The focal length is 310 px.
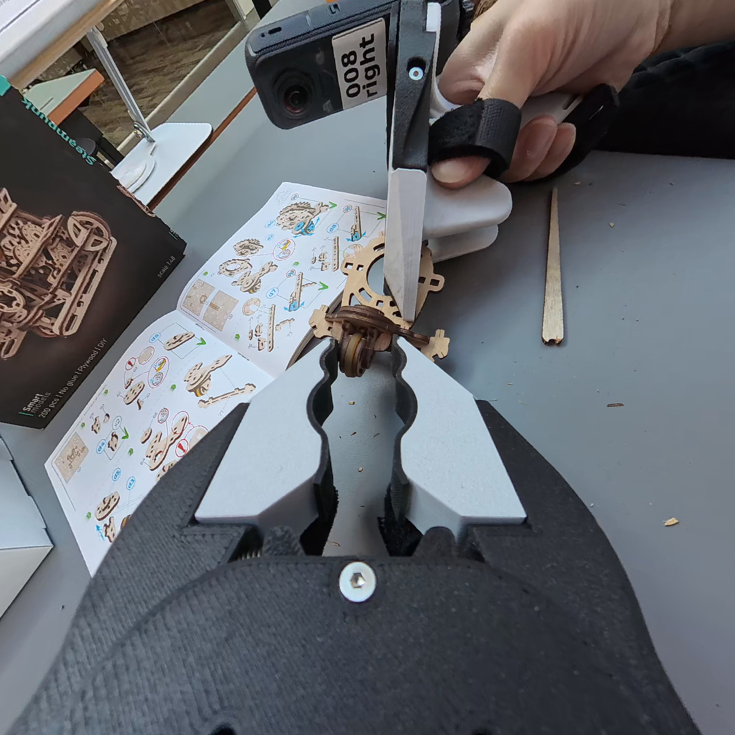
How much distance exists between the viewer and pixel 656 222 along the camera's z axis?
154mm

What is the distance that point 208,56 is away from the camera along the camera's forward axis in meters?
3.210

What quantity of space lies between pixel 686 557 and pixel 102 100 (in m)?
5.610

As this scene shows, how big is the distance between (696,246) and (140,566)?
0.233m

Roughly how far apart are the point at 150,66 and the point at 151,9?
0.567 metres

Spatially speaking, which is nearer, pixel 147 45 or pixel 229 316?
pixel 229 316

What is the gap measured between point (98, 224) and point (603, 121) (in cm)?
33.2

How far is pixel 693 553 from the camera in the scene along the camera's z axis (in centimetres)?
10.4

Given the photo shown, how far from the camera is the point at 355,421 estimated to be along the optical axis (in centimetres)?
16.5

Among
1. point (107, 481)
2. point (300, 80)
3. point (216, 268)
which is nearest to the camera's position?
point (300, 80)

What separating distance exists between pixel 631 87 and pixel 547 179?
55 mm

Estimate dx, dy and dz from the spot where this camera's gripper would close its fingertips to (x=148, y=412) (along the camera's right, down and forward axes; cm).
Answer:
(-14.7, 4.4, 5.5)

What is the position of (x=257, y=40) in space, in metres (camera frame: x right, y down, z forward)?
(-0.060, -0.178, 0.168)

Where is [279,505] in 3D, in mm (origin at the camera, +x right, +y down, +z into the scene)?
(-19, 30, 66)

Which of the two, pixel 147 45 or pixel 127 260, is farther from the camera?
pixel 147 45

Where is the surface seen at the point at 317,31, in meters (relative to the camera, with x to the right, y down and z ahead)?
(-0.027, -0.179, 0.164)

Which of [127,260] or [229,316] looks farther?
[127,260]

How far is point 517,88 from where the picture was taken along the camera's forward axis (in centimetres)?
13.0

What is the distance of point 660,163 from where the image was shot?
16.7cm

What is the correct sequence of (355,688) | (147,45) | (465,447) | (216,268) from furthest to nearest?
(147,45), (216,268), (465,447), (355,688)

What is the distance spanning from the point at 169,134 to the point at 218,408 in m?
0.465

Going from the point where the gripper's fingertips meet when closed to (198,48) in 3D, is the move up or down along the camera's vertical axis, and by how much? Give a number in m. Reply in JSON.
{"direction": "up", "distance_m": 3.503}

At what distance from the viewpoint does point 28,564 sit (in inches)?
7.47

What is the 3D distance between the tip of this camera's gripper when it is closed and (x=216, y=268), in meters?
0.176

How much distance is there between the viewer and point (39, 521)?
0.686ft

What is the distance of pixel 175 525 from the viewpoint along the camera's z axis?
0.062 metres

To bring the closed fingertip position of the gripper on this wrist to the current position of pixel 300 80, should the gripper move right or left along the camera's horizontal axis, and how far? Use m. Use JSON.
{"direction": "left", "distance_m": 0.038}
